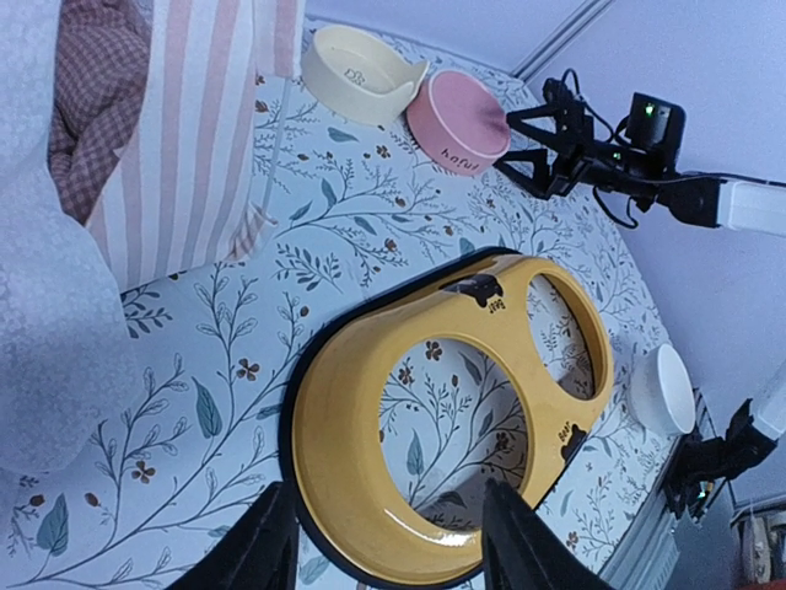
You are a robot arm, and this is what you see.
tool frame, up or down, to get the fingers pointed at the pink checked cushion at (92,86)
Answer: up
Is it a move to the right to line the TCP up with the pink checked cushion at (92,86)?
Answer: no
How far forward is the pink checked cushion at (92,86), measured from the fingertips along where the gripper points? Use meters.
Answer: around 0.154 m
